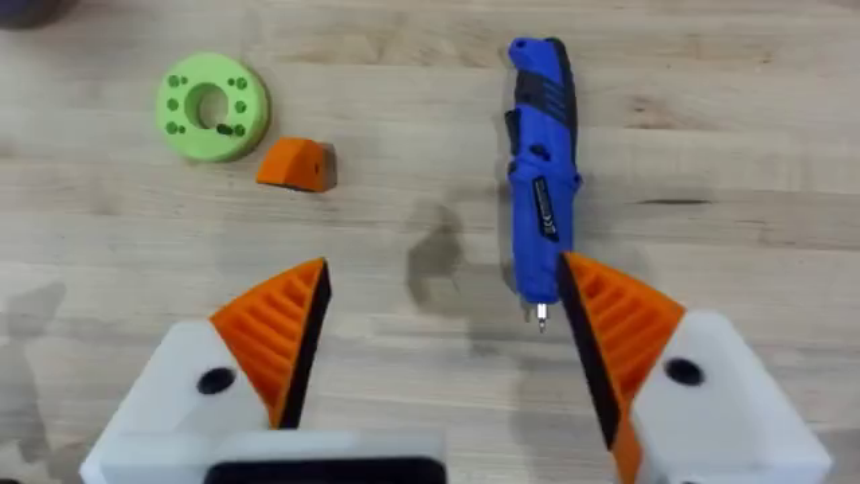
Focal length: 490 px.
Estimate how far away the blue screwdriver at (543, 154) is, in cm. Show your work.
Physical size ≈ 19.8 cm
Endpoints: (538, 40), (550, 303)
Size in the image = √((550 − 538)² + (303 − 40)²) = 263 px
Depth = focal length × physical size / size in the image = 490 × 19.8 / 263 = 36.9 cm
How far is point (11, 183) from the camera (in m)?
0.43
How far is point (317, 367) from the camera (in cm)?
42.2
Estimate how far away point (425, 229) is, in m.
0.41
